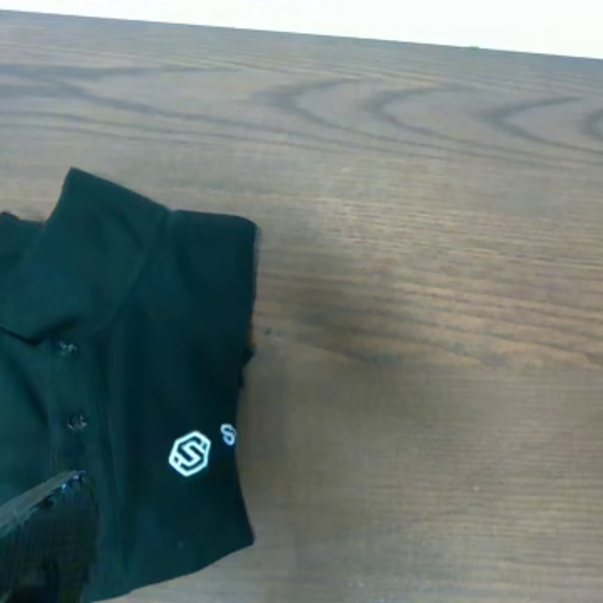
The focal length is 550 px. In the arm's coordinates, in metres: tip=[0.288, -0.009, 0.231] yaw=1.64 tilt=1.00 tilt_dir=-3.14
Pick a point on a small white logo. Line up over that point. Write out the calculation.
Small white logo: at (191, 446)
Going straight down, the gripper lands at: (294, 583)
Offset right in the picture: about -0.062 m
Offset up in the picture: about 0.063 m
Picture right, in the arm's axes = (cos(yaw), sin(yaw)) = (cos(1.64), sin(1.64)) = (-0.069, 0.998)
Picture up, in the arm's axes = (-sin(yaw), cos(yaw)) = (-0.998, -0.069)
Move = offset right * picture right + offset up * picture up = -0.062 * (-0.069, 0.998) + 0.063 * (-0.998, -0.069) = (-0.059, -0.066) m
Goal = tip + move = (0.288, -0.009) + (-0.059, -0.066) = (0.229, -0.075) m
Distance to move = sqrt((-0.059)^2 + (-0.066)^2) = 0.089 m
Lined up before the move (within 0.02 m)? 0.089 >= 0.02, so no
